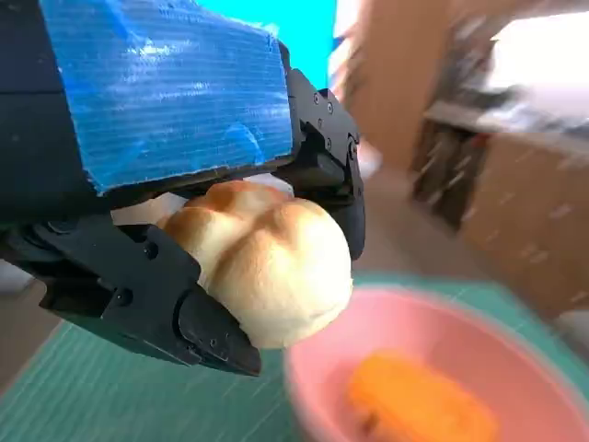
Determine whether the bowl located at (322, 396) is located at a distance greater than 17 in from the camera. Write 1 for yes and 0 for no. 0
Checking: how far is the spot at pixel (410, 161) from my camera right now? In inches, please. I'd say 127.9 in.
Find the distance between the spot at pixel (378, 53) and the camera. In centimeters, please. It's about 313.8 cm away.
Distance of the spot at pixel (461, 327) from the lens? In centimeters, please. Looks like 31.5 cm.
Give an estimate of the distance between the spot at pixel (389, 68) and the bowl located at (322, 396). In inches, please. ~130.4 in
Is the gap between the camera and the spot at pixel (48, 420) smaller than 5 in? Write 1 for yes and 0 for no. 0
